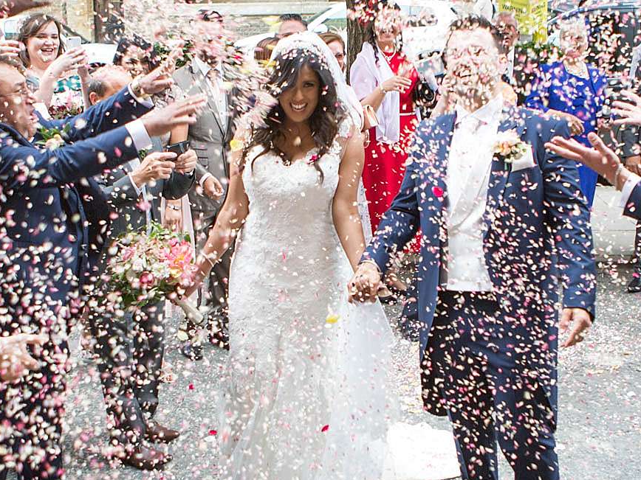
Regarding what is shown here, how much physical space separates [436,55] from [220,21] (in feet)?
8.75

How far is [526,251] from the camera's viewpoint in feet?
12.9

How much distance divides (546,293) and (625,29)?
28.9 ft

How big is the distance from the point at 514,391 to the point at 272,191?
1.41 metres

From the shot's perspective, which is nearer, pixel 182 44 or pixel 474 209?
pixel 474 209

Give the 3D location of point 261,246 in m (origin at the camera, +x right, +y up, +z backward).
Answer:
(-0.27, -0.03, -4.43)

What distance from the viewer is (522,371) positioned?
3.88m

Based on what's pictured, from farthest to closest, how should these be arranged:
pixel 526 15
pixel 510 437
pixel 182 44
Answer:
pixel 526 15, pixel 182 44, pixel 510 437

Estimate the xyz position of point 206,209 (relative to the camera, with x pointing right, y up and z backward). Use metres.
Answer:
(-0.81, 0.22, -6.98)

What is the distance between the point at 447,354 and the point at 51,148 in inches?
75.6

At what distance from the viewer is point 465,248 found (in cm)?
400

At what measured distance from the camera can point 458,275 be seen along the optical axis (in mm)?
3981

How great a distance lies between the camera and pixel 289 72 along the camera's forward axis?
14.0 feet

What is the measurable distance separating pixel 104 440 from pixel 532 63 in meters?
4.83

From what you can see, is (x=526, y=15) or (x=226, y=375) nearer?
(x=226, y=375)

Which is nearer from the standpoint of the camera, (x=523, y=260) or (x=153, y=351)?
(x=523, y=260)

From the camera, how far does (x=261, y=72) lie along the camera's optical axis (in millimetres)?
5126

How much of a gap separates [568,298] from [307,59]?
1543mm

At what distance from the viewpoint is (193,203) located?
23.2 feet

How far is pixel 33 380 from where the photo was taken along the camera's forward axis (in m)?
4.08

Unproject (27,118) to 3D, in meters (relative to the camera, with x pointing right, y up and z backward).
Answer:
(-1.25, 0.52, -4.22)

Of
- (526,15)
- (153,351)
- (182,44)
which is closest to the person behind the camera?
(153,351)

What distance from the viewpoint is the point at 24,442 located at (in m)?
4.18
